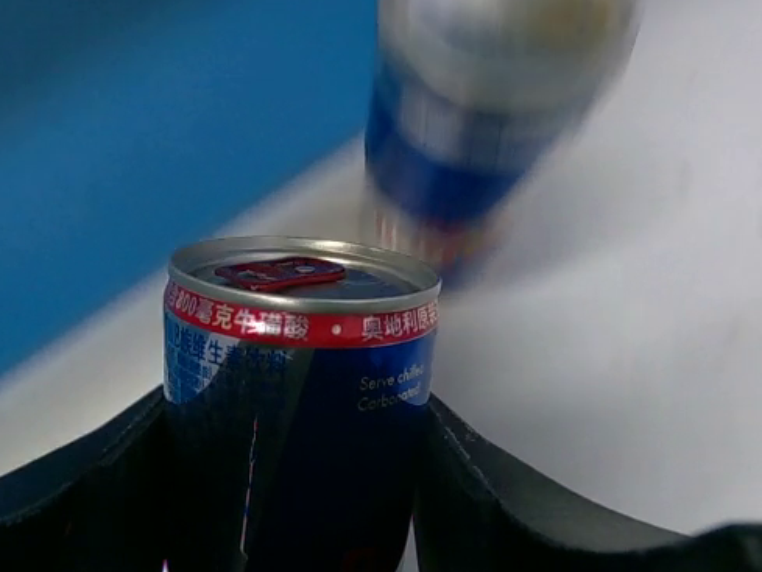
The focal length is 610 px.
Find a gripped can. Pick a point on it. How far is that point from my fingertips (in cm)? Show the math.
Where the fingertips would meet: pixel (297, 399), depth ≈ 14.9 cm
Gripped can: pixel (301, 338), depth ≈ 9.8 cm
Ahead = object depth - fingertip depth = 9.8 - 14.9 = -5.1 cm
Right of the fingertips ≈ 0.3 cm
Down from the fingertips ≈ -1.6 cm
Straight-line distance = √(ahead² + right² + down²) = √((-5.1)² + 0.3² + (-1.6)²) = 5.4 cm
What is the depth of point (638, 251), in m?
0.243
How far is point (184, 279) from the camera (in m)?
0.106
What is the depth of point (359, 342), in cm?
10.0
